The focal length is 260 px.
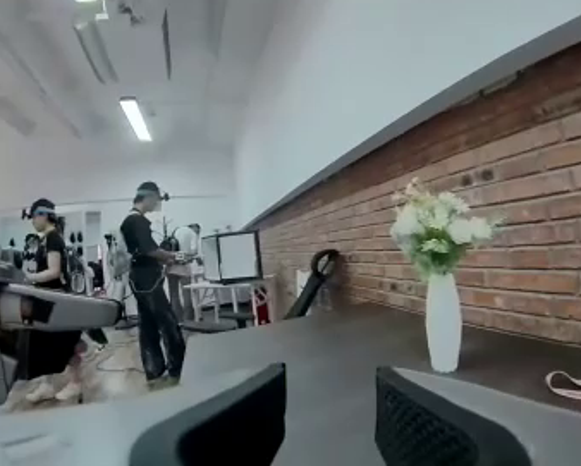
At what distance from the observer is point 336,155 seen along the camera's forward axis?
1.114 metres

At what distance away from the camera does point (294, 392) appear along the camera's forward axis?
0.477m

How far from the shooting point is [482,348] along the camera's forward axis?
1.607 feet

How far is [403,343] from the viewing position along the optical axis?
2.076 feet

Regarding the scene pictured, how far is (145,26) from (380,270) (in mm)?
2786

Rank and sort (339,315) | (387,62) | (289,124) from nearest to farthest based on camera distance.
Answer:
(387,62) < (339,315) < (289,124)

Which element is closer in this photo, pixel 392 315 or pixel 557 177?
pixel 557 177

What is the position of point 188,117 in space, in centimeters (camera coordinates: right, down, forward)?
(-155.6, -171.2, 368.8)

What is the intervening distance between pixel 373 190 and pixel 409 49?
584 mm

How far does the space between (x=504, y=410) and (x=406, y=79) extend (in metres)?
0.848

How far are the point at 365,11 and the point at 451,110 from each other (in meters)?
0.545

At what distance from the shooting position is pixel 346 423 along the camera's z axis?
1.167ft

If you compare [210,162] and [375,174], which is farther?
[210,162]

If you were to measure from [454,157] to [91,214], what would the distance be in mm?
5003

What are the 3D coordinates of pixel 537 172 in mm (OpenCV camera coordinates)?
(571, -150, 443)

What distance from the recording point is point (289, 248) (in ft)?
7.558

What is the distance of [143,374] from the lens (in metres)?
2.113

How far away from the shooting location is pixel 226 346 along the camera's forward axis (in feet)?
2.612

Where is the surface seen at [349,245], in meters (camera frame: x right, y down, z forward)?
(0.304, 0.061, 1.311)

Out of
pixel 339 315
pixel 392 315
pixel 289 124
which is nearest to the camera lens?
pixel 392 315

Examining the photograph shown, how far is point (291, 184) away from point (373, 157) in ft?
2.465

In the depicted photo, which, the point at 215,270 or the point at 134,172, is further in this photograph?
the point at 134,172

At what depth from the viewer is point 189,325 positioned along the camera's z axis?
1.121 metres
